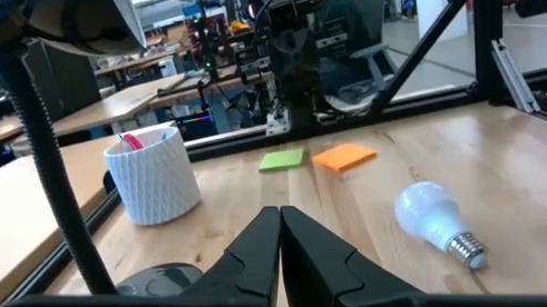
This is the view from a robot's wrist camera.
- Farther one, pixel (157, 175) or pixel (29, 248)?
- Pixel (29, 248) is farther.
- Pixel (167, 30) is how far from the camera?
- About 4.48 meters from the camera.
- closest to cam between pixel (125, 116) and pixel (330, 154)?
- Pixel (330, 154) is closest.
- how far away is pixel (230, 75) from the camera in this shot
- Pixel (230, 75) sits about 2.21 meters away.
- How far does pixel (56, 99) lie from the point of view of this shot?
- It's 2.41 meters away.
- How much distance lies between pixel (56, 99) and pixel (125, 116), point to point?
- Somewhere around 0.82 meters.
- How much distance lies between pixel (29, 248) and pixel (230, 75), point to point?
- Looks like 1.75 meters.
